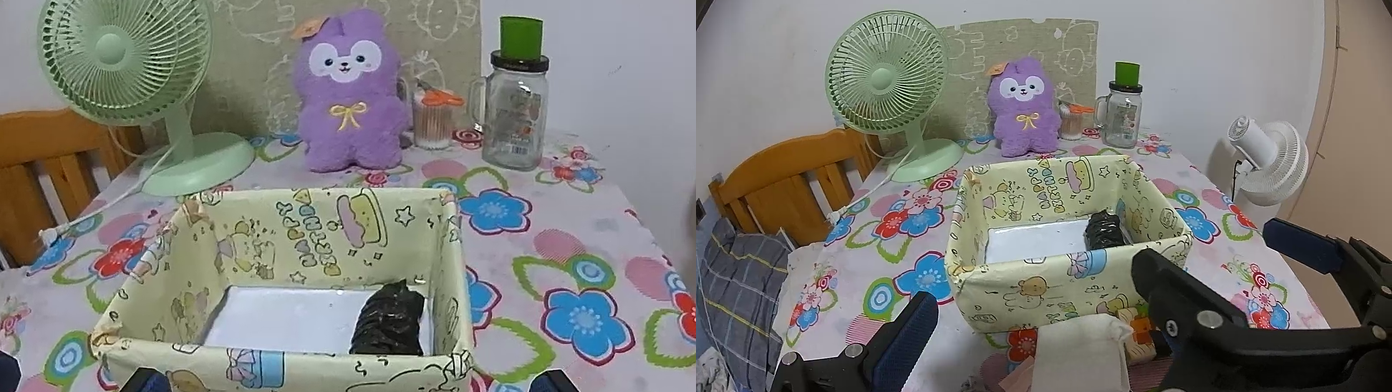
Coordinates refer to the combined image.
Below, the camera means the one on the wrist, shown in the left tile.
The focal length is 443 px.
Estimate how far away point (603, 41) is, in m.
0.521
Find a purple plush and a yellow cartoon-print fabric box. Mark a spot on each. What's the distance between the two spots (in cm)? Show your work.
Purple plush: at (349, 91), depth ≈ 50.8 cm
Yellow cartoon-print fabric box: at (324, 389), depth ≈ 19.4 cm
Offset across the image ≈ 25.3 cm
Depth offset = 50.8 − 19.4 = 31.4 cm
Distance = √(offset across the image² + depth offset²) = √(25.3² + 31.4²) = 40.3 cm
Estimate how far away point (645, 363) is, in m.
0.268
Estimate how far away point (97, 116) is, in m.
0.451
